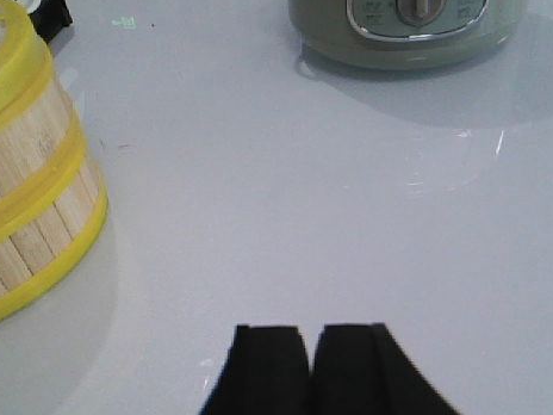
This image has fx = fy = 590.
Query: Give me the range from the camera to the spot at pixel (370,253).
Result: Depth: 0.395 metres.
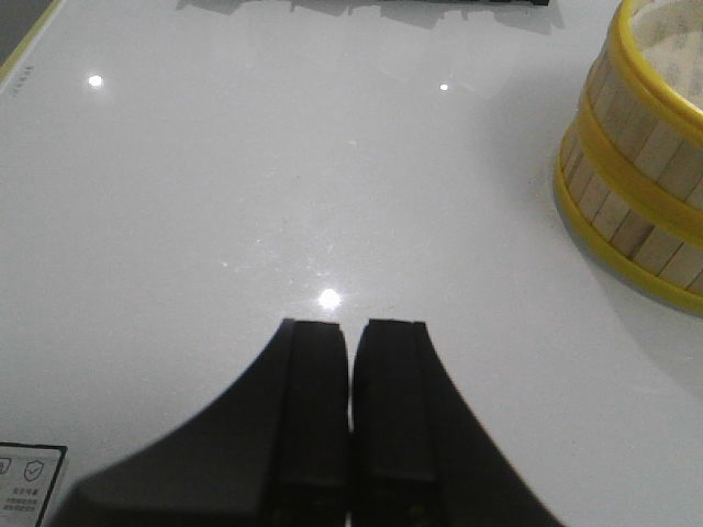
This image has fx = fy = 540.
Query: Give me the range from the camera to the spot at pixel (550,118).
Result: Depth: 0.478 metres.
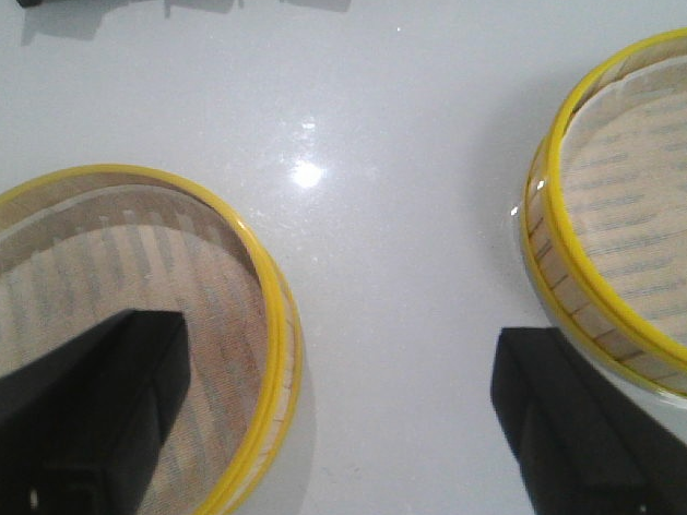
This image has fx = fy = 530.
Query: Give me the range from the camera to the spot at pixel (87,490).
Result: Depth: 0.071 metres.
